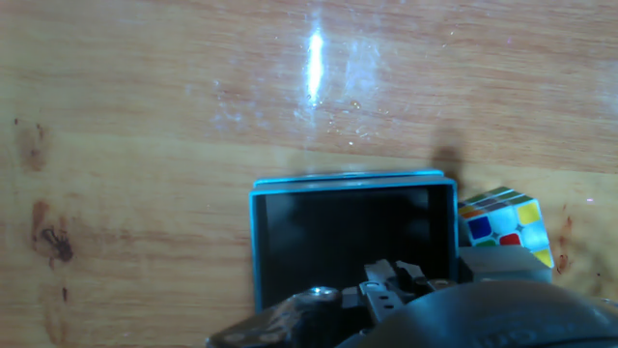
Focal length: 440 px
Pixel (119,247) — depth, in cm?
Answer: 38.9 centimetres from the camera.
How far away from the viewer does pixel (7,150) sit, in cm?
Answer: Approximately 37.8 centimetres.
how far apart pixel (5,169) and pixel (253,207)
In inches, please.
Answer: Somewhere around 9.4 inches.
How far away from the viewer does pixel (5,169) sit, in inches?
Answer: 15.0 inches or so.
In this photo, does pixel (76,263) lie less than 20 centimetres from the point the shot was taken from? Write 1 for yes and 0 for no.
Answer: 0
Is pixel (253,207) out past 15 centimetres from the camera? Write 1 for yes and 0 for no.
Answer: 1
